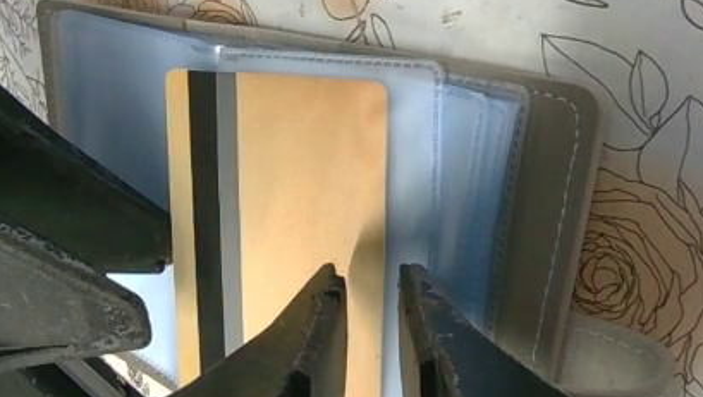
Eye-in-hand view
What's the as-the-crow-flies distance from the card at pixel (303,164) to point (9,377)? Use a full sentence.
In the real scene, the card at pixel (303,164) and point (9,377) are separated by 19.5 cm, point to point.
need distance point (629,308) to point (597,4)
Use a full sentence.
The 3D distance between point (629,308) and point (597,4) comes to 5.3 cm.
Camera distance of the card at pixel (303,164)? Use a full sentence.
From the lens, the card at pixel (303,164) is about 15.6 cm away.
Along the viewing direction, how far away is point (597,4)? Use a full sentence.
From the look of it, point (597,4) is 12.3 cm from the camera.
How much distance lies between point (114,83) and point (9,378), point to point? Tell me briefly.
Straight-line distance, point (114,83) to point (9,378): 15.3 cm.
